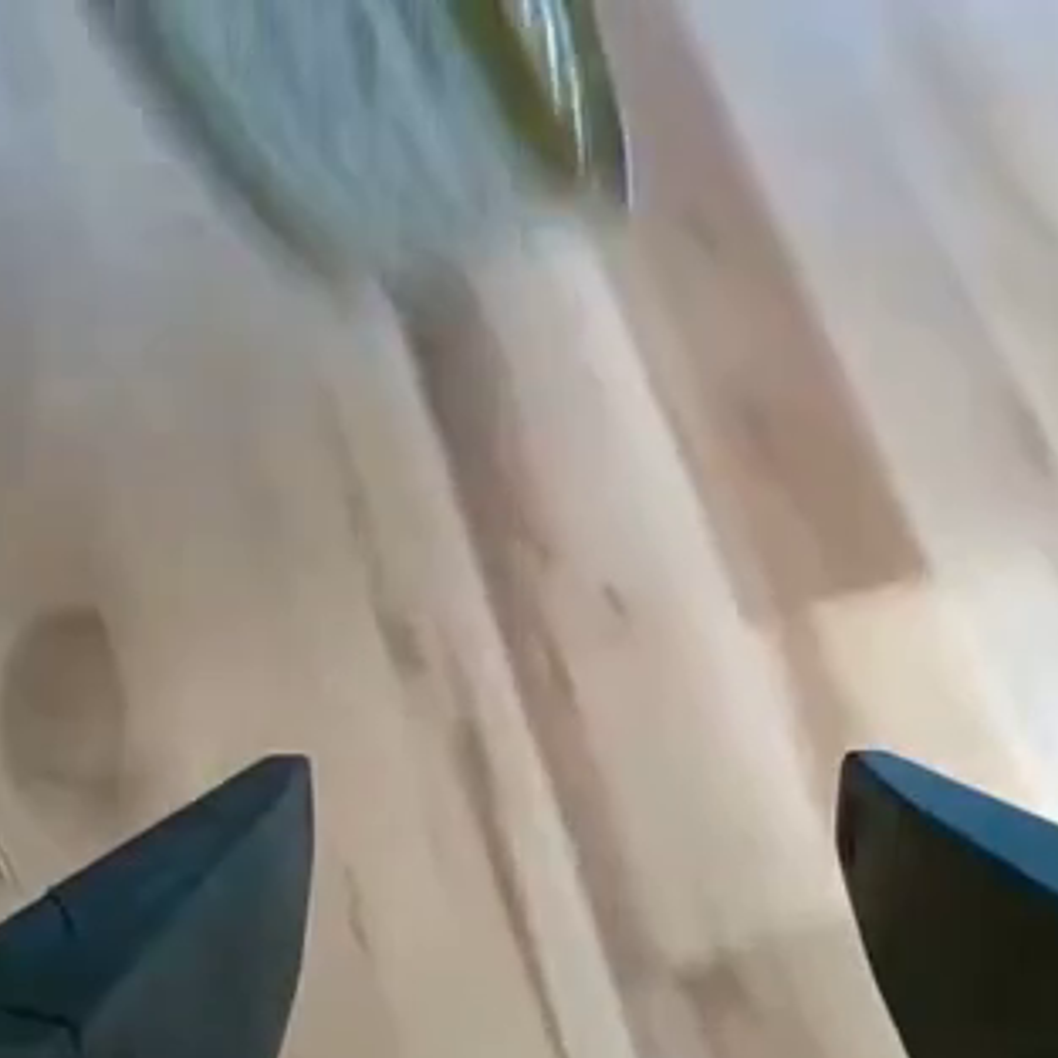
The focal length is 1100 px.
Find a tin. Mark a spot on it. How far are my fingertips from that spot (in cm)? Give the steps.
Where the fingertips would meet: at (596, 796), depth ~ 10.9 cm
Tin: at (397, 99), depth ~ 21.0 cm
Forward = object depth - fingertip depth = 21.0 - 10.9 = 10.1 cm
Right of the fingertips ~ -2.8 cm
Down from the fingertips ~ -11.6 cm
Straight-line distance = sqrt(forward**2 + right**2 + down**2) = sqrt(10.1**2 + (-2.8)**2 + (-11.6)**2) = 15.6 cm
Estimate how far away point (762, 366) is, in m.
0.212
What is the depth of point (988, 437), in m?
0.224
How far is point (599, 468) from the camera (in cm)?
19.3
